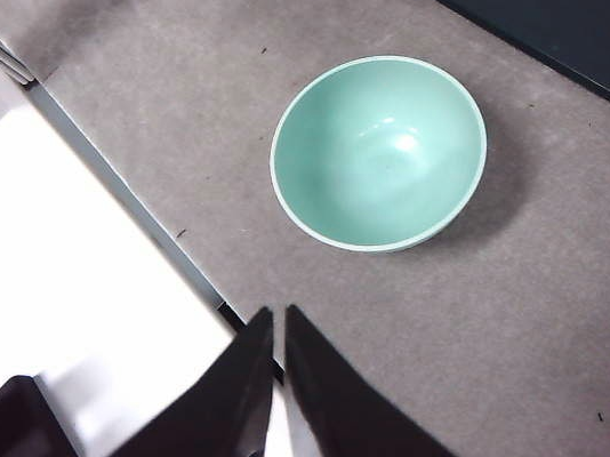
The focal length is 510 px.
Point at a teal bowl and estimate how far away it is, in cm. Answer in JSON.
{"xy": [377, 155], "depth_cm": 34.3}
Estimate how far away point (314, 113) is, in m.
0.333
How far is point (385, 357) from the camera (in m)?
0.302
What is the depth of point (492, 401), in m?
0.276
